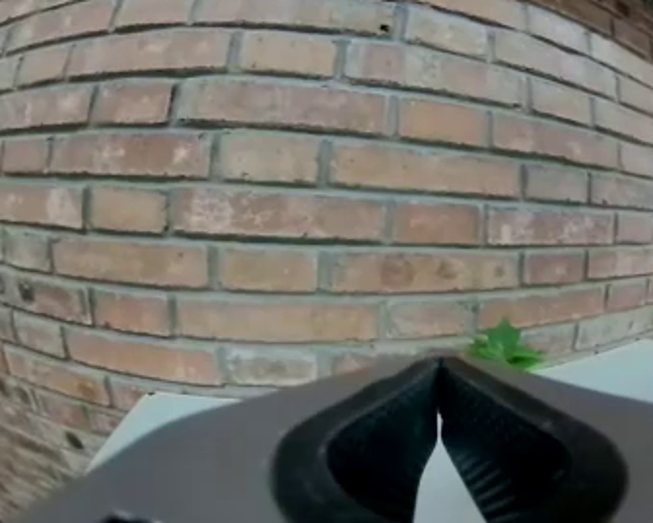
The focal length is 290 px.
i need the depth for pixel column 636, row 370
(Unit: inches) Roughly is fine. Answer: 11 inches.
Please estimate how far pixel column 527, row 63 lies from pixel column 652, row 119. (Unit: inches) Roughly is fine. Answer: 11 inches.
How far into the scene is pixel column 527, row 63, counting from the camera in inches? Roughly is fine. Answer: 10 inches.
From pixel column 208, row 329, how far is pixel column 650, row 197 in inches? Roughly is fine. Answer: 27 inches.
